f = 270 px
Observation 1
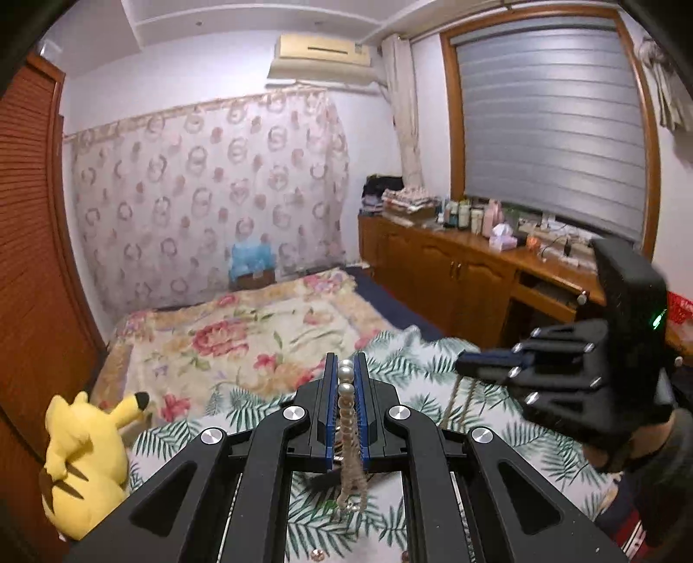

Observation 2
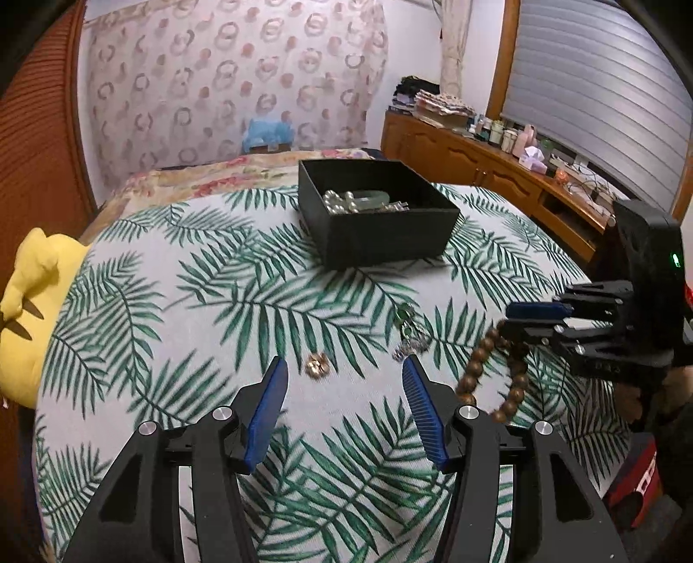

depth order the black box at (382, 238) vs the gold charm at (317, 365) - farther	The black box
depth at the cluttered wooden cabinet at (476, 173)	128 centimeters
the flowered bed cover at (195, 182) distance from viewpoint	99 centimeters
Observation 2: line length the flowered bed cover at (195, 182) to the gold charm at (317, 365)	120 centimeters
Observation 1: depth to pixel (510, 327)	127 centimeters
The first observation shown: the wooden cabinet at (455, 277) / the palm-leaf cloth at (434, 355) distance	113 centimeters
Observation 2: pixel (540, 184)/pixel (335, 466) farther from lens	Pixel (540, 184)
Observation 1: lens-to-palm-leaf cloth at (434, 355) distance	51 centimeters
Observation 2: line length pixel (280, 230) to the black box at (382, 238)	11 centimeters
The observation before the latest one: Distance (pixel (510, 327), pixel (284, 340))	118 centimeters
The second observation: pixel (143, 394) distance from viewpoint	13 centimeters
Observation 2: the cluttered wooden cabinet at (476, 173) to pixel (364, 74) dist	121 centimeters
